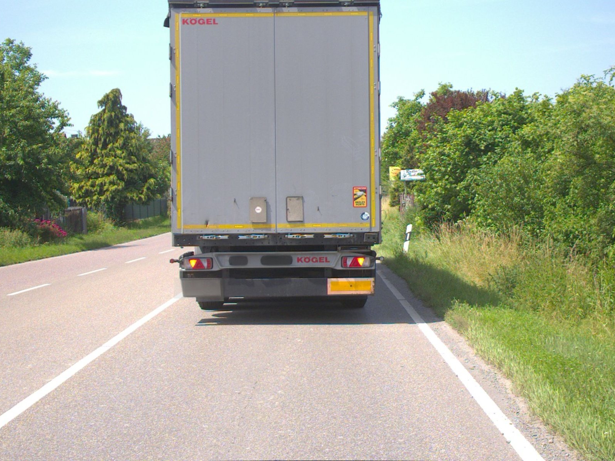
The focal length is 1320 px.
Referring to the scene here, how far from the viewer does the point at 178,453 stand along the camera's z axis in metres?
8.10

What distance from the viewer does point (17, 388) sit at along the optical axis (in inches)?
425

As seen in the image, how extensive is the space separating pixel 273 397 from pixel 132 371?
2005 millimetres

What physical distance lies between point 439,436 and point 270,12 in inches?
318

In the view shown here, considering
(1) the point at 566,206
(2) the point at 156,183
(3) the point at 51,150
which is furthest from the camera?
(2) the point at 156,183

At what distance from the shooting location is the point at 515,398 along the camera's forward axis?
33.3ft

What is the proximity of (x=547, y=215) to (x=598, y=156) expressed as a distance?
17.8 ft

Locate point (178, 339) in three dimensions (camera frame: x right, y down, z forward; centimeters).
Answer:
(-145, 122, 1482)

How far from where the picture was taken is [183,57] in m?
15.5

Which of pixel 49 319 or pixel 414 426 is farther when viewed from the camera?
pixel 49 319

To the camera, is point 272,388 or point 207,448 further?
point 272,388

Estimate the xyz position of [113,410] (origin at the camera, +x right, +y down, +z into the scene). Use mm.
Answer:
(-1420, 1309, 9672)

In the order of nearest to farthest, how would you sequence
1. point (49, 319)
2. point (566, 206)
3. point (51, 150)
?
point (49, 319) < point (566, 206) < point (51, 150)

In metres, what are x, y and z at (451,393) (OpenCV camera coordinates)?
(1.13, 1.28, 10.42)

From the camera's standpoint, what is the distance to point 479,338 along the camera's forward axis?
1367 cm

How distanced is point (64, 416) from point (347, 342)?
5457mm

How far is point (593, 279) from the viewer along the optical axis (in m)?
20.8

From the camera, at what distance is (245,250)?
59.0 ft

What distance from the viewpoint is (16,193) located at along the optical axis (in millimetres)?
47465

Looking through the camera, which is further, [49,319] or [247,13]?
[49,319]

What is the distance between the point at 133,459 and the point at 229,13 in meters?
8.49

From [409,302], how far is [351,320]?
3063 millimetres

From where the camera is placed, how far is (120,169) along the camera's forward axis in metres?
70.6
